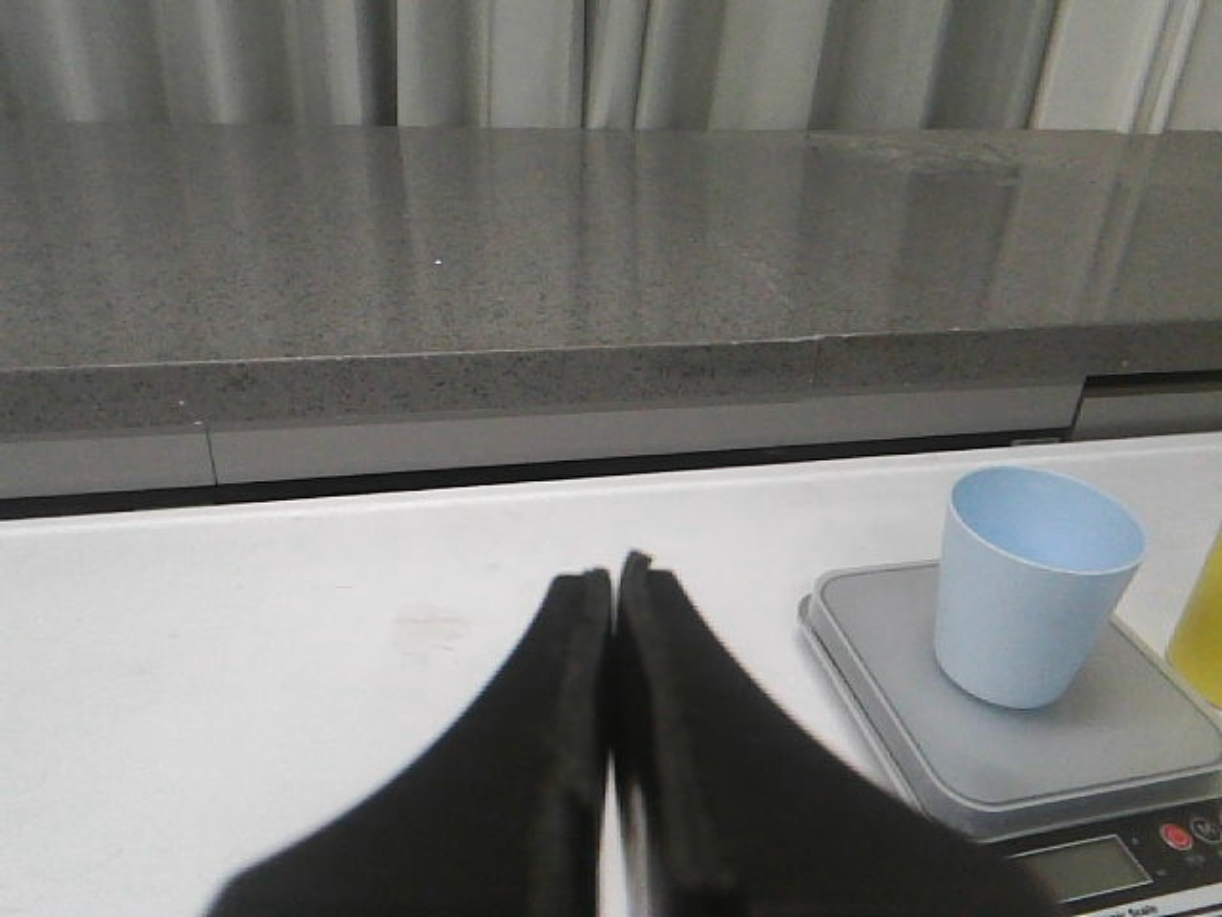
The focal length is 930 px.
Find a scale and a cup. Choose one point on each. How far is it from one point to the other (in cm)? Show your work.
Scale: at (1093, 788), depth ≈ 36.6 cm
Cup: at (1020, 612), depth ≈ 36.9 cm
Offset in the image plane ≈ 7.2 cm
Depth offset = 36.9 - 36.6 = 0.3 cm
Distance = sqrt(offset in the image plane^2 + depth offset^2) = sqrt(7.2^2 + 0.3^2) = 7.2 cm
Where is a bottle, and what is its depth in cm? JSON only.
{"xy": [1194, 650], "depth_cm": 46.6}
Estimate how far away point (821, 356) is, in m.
0.599
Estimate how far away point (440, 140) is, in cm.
102.2
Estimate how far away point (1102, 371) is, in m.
0.650
